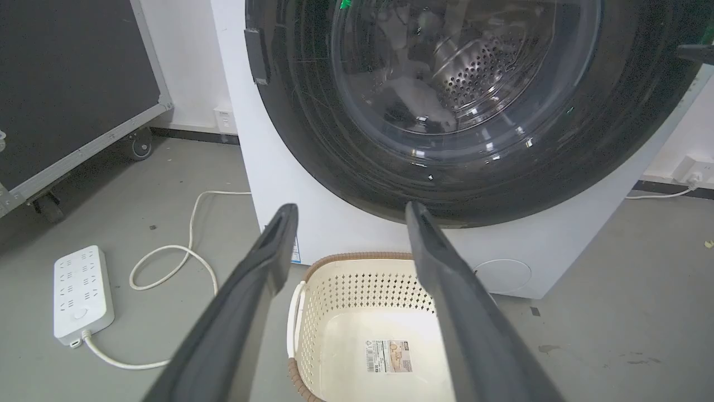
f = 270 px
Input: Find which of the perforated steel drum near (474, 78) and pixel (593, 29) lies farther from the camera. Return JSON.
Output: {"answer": "perforated steel drum near (474, 78)"}
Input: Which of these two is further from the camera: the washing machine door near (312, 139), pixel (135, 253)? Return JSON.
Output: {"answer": "pixel (135, 253)"}
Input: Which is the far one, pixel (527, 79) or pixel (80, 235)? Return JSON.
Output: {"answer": "pixel (80, 235)"}
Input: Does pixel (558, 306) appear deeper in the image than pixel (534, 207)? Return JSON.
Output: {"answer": true}
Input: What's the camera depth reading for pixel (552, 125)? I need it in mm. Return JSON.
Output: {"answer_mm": 343}
